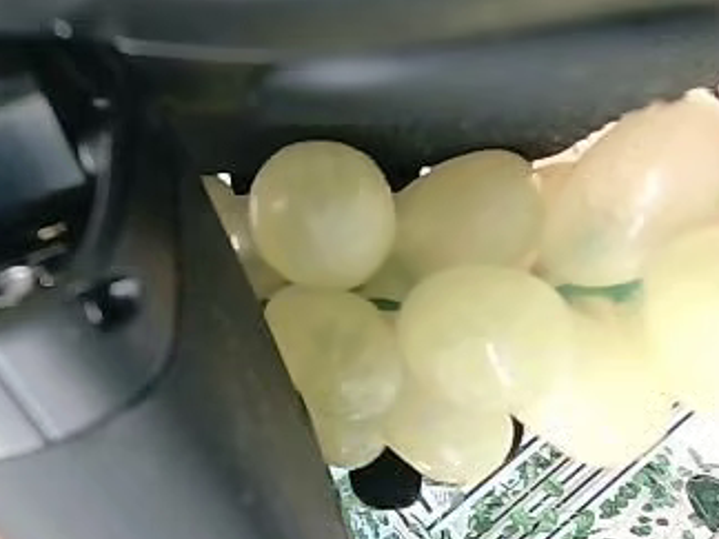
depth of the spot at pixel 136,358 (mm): 55
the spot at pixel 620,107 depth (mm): 84
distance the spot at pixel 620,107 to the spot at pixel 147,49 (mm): 54
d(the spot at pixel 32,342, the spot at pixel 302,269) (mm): 49
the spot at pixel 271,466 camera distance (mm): 70
